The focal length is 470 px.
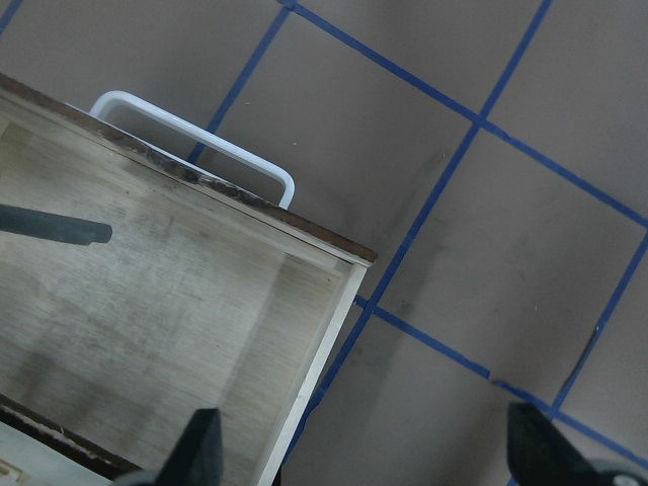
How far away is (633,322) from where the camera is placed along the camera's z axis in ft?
1.757

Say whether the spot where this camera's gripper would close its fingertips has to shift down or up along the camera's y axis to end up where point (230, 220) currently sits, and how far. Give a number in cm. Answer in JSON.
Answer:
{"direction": "up", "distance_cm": 7.6}

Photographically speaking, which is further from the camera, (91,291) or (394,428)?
(394,428)

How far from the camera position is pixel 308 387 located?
13.67 inches

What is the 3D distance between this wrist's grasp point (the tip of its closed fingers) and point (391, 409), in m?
0.381

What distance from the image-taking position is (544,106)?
0.531 m

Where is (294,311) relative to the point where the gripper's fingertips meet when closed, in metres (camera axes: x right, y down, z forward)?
(-0.041, 0.001, 0.239)

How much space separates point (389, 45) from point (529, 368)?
0.393 m

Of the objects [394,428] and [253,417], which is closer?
[253,417]

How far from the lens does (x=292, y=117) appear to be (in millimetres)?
509

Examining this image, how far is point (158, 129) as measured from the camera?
49.8 cm

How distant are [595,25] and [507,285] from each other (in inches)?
12.47

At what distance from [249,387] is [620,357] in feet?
1.394

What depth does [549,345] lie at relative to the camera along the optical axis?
52.8 cm

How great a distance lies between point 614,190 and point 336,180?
1.051 ft

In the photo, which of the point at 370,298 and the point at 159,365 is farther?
the point at 370,298

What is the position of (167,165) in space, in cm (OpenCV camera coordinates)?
(-12.0, -5.5, 34.6)

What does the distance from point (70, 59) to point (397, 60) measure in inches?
13.76

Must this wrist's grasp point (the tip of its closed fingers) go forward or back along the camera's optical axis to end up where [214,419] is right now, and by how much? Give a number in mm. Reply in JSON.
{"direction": "back", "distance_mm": 23}

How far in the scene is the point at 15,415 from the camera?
0.940 feet

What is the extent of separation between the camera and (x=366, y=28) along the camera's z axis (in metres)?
0.515

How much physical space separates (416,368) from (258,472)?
22.3 centimetres

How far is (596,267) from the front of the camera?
0.533m

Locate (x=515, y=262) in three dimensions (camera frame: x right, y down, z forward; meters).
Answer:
(0.209, 0.026, 0.526)

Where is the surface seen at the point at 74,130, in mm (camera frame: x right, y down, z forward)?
(-184, -79, 336)
